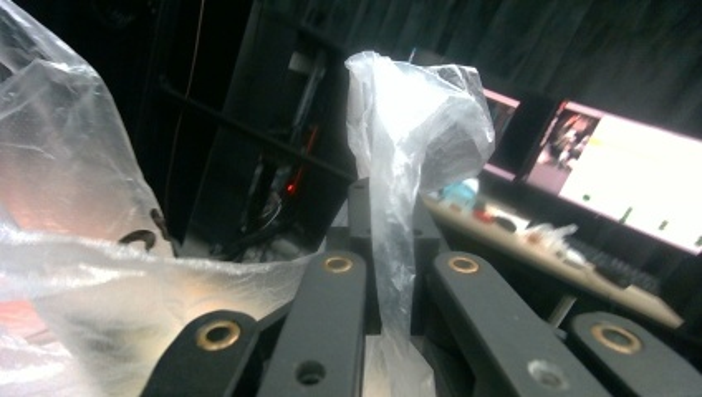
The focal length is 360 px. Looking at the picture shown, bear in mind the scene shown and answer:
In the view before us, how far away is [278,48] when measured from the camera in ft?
4.840

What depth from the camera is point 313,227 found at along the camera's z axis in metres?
2.056

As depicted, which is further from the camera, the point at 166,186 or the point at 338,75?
the point at 338,75

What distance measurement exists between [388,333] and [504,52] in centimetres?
194.4

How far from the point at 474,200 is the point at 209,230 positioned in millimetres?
1130

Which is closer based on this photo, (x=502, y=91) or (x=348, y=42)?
(x=502, y=91)

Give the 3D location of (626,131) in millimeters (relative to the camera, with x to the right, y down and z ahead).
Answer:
(965, -233, 1247)

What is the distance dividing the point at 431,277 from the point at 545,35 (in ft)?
6.441

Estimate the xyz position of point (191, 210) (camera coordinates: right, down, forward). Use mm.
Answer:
(-671, 53, 1515)

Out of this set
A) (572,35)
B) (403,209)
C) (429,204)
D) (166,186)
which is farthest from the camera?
(572,35)

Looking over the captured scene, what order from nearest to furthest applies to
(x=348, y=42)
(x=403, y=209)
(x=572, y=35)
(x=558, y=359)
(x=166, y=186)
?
1. (x=558, y=359)
2. (x=403, y=209)
3. (x=166, y=186)
4. (x=572, y=35)
5. (x=348, y=42)

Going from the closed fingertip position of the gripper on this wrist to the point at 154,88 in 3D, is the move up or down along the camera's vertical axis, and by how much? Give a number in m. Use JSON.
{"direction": "up", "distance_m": 0.408}

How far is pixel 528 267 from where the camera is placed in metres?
1.001

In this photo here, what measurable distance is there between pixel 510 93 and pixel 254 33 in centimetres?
100.9

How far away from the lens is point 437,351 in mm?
73

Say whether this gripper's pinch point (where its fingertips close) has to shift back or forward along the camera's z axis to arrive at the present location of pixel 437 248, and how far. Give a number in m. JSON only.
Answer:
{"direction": "back", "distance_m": 0.032}

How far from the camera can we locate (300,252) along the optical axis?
2.071 meters

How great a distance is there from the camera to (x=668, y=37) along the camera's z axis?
1.483 m

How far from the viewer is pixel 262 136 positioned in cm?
117.8

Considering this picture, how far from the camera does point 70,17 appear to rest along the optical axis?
3.753ft

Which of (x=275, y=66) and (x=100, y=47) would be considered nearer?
(x=100, y=47)

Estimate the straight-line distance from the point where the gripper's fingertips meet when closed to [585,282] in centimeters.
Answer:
111.4

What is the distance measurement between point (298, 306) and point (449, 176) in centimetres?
6.8

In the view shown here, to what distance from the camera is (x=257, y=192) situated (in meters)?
1.851

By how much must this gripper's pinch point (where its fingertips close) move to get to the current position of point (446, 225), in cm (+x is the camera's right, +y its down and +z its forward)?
(27.4, 7.5, 94.8)

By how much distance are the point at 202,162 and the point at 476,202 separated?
1058 mm

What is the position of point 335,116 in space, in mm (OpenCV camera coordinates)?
(-84, -460, 2030)
